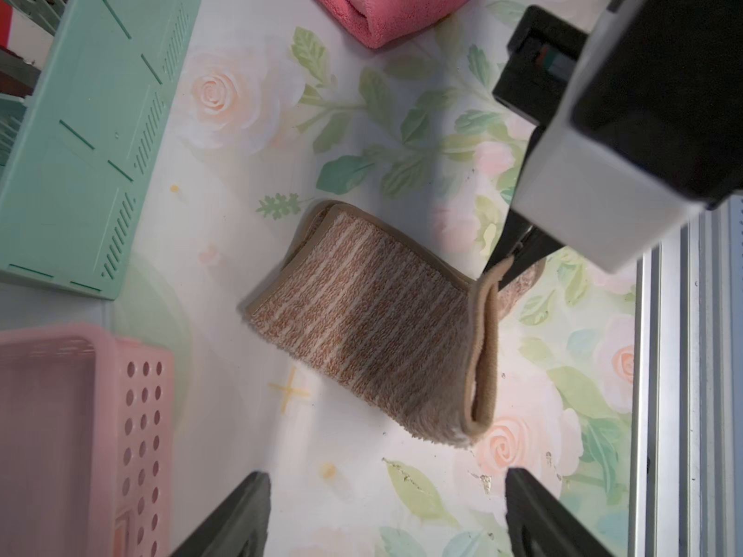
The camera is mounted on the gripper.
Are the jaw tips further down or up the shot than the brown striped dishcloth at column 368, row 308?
Down
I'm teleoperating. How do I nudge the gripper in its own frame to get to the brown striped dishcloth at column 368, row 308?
Left by 0.7 inches, down by 1.4 inches and forward by 6.0 inches
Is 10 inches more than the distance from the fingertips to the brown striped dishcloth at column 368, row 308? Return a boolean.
True
